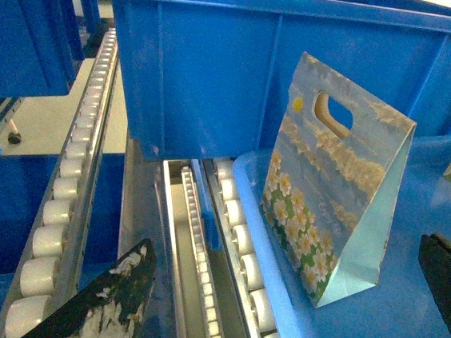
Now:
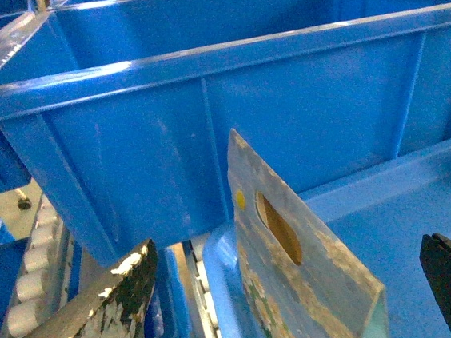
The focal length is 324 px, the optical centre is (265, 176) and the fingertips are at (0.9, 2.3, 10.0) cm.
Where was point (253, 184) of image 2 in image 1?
[317, 88]
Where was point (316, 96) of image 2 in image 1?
[354, 61]
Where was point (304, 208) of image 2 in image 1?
[364, 93]
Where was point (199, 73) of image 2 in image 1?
[282, 11]
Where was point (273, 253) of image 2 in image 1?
[320, 138]
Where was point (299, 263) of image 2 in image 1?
[345, 136]
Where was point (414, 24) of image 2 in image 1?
[442, 25]
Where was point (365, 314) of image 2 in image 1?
[398, 145]
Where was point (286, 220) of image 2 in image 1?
[344, 104]
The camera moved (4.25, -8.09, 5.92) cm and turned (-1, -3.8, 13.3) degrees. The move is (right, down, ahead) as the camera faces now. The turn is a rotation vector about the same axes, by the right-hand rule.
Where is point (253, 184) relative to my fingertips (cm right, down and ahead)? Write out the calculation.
Same point in image 1: (317, 88)
Lens distortion: small
With the camera's turn undone = (317, 88) rotated by (1, 3.8, -13.3) degrees = (317, 69)
Parallax in y = 69 − 184 = -115 px
Pixels from centre = 69 − 176 = -107 px
Depth = (focal length × move down − pixels from centre × move ahead) / parallax = (324 × (-8.09) − (-107) × 5.92) / (-115) = (-2621.16 − (-633.44)) / (-115) = -1987.72 / (-115) = 17.3 cm
Right of the camera = (x − centre x) × depth / focal length = (253 − 265) × 17.3 / 324 = -0.6 cm
Down from the camera = (y − centre y) × depth / focal length = (184 − 176) × 17.3 / 324 = 0.4 cm
Offset = (right, down, depth) − fingertips = (-0.6, 0.4, 17.3) − (0.9, 2.3, 10.0) = (-1.5, -1.9, 7.3) cm
Would the fingertips close on that exact spot? no
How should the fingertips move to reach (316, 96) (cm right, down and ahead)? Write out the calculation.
Same point in image 1: (354, 61)
Lens distortion: small
With the camera's turn undone = (354, 61) rotated by (1, 3.8, -13.3) degrees = (348, 32)
Parallax in y = 32 − 96 = -64 px
Pixels from centre = 32 − 176 = -144 px
Depth = (focal length × move down − pixels from centre × move ahead) / parallax = (324 × (-8.09) − (-144) × 5.92) / (-64) = (-2621.16 − (-852.48)) / (-64) = -1768.68 / (-64) = 27.6 cm
Right of the camera = (x − centre x) × depth / focal length = (316 − 265) × 27.6 / 324 = 4.3 cm
Down from the camera = (y − centre y) × depth / focal length = (96 − 176) × 27.6 / 324 = -6.8 cm
Offset = (right, down, depth) − fingertips = (4.3, -6.8, 27.6) − (0.9, 2.3, 10.0) = (3.4, -9.1, 17.6) cm
Would the fingertips close on that exact spot? no
